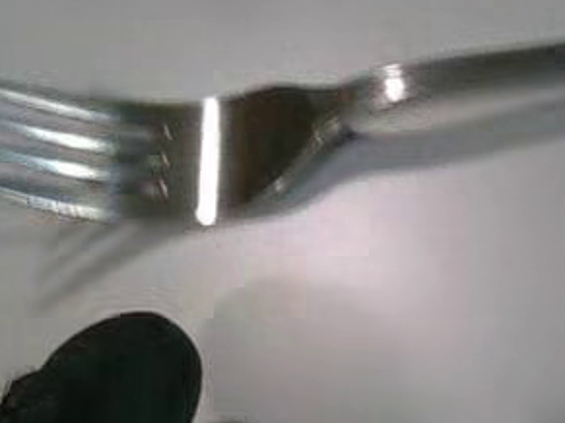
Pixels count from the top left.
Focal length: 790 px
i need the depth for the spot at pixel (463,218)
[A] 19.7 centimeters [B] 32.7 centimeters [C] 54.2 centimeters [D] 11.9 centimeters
[D]

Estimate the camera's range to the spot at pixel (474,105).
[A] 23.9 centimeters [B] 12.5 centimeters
[B]

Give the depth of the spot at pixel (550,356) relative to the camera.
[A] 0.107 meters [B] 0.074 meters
[A]

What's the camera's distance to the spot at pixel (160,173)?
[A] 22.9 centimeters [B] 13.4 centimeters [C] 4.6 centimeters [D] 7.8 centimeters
[B]

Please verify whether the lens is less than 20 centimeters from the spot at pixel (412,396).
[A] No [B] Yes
[B]

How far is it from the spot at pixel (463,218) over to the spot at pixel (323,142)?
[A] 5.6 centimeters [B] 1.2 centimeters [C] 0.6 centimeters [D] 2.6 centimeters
[D]

